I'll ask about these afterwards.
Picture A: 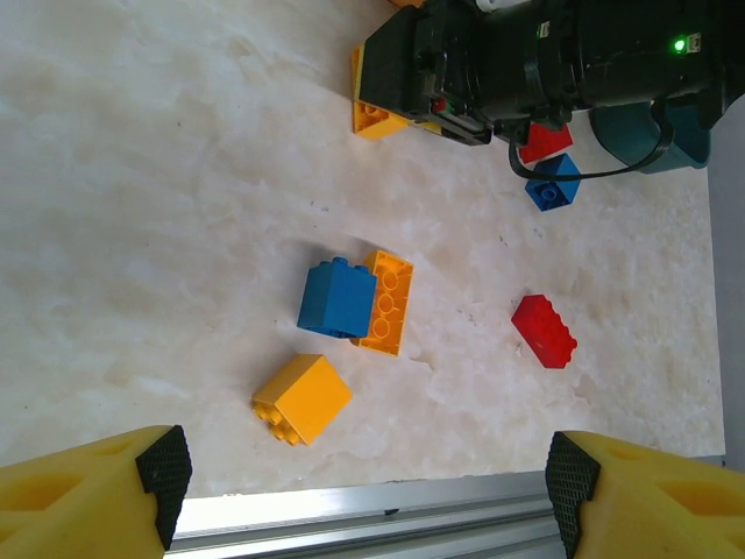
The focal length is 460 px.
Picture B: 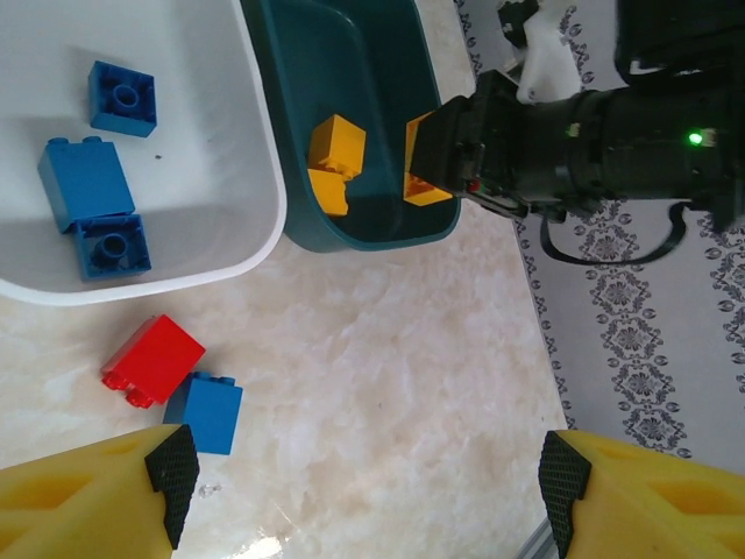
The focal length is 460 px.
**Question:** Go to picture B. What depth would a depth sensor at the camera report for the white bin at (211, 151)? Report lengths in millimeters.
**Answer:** 310

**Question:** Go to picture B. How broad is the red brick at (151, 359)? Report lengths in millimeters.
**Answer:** 35

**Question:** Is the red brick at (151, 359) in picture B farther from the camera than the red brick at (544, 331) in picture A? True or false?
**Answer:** false

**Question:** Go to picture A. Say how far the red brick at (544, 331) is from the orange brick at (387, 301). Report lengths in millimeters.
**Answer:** 172

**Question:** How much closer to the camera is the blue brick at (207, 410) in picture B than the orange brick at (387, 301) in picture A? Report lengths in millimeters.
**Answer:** 42

